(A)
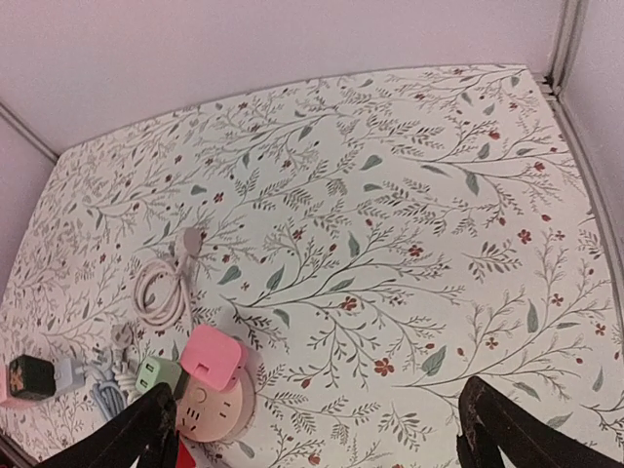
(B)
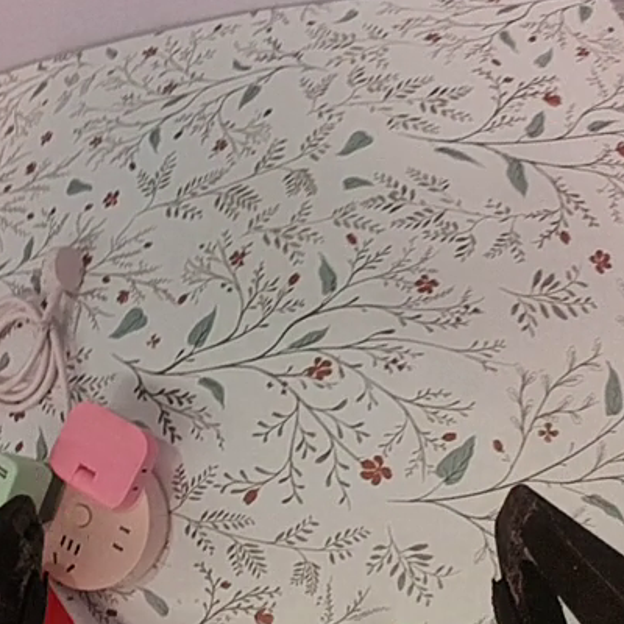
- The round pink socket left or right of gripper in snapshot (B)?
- Left.
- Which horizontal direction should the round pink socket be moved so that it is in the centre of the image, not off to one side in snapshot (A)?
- Right.
